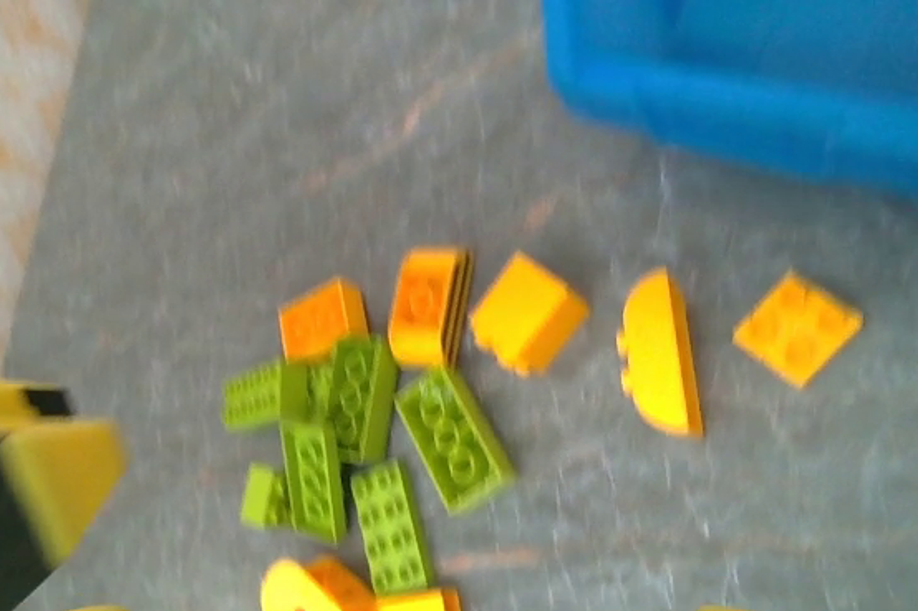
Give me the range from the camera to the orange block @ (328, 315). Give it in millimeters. About 364 mm.
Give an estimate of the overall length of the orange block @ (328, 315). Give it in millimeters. About 53 mm.
